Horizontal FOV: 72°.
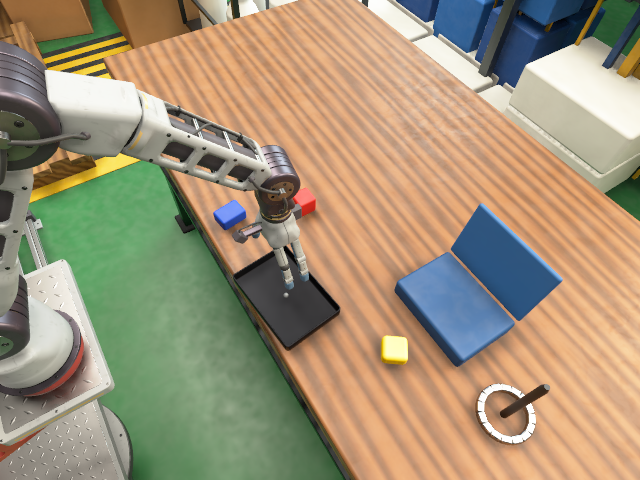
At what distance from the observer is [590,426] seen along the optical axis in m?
0.879

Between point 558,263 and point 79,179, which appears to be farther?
point 79,179

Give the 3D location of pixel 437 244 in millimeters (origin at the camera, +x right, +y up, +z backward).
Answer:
(298, -11, -1116)

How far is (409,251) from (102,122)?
2.555ft

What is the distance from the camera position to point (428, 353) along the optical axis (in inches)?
37.56

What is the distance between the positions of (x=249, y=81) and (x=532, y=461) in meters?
1.302

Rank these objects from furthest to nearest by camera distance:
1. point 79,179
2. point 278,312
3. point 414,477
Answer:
point 79,179 > point 278,312 > point 414,477

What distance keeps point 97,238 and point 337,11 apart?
1497mm

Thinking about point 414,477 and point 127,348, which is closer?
point 414,477

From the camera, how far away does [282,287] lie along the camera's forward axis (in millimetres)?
1030

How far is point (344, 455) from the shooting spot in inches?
32.94

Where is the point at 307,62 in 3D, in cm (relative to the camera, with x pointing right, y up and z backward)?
(-4.3, 61.7, -153.1)

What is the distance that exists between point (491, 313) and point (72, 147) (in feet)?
2.757

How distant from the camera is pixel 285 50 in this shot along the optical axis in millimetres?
1567

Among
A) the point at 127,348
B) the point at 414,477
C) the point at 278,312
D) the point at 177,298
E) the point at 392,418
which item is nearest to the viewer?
the point at 414,477

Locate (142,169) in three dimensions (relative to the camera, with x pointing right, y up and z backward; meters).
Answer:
(-0.958, 0.381, -2.377)

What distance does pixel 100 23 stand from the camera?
314.8cm

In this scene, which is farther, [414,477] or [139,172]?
[139,172]

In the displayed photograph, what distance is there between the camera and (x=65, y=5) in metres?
2.872

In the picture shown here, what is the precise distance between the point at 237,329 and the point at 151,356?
1.179 ft

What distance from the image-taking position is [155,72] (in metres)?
1.474

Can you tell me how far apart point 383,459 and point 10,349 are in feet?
2.247

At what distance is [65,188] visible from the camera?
2.276m
